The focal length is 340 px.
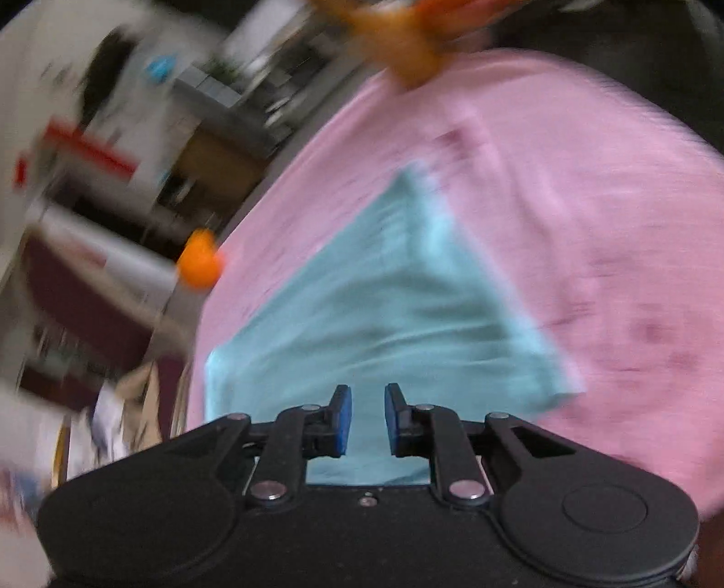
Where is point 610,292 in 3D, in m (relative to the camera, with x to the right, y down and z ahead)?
(0.135, -0.003, 0.149)

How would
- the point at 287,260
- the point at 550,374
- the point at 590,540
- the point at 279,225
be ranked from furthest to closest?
1. the point at 279,225
2. the point at 287,260
3. the point at 550,374
4. the point at 590,540

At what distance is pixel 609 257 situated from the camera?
155mm

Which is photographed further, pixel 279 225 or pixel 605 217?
pixel 279 225

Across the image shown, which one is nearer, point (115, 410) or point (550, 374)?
point (550, 374)

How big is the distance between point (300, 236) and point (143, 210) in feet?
10.880

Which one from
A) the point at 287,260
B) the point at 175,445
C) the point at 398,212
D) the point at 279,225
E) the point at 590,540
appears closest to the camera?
the point at 590,540

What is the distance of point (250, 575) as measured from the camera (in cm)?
3.3

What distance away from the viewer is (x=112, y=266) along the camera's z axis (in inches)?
119.44

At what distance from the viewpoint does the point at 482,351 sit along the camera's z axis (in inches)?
7.51

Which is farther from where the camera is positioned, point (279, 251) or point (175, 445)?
point (279, 251)

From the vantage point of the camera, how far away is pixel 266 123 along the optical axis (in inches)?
82.60

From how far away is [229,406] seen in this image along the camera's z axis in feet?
1.289

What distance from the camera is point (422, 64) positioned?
36.5 centimetres

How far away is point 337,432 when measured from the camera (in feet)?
0.299

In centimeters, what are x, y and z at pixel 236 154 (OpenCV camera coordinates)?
(-89.2, -99.4, 215.1)

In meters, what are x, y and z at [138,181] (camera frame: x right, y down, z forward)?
(-1.960, -1.018, 2.400)

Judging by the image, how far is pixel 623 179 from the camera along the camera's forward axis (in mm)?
160

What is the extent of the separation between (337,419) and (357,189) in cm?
33.9

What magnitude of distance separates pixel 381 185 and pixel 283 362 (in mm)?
218

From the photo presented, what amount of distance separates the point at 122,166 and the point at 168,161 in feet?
1.624

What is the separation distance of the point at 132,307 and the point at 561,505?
0.774m

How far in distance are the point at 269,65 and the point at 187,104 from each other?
2.062 feet
